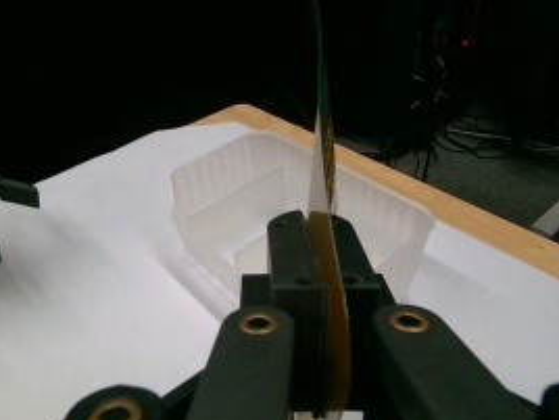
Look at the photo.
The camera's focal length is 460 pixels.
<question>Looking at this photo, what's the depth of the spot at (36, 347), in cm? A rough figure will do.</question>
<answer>40 centimeters</answer>
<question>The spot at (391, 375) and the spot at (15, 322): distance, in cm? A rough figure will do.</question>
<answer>45 centimeters</answer>
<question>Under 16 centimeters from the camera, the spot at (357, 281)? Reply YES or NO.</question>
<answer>YES</answer>
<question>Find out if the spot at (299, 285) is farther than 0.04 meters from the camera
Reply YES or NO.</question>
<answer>YES</answer>
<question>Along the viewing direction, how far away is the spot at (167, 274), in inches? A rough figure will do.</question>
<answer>18 inches</answer>
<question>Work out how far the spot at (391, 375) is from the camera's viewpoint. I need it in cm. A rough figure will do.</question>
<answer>6 centimeters</answer>
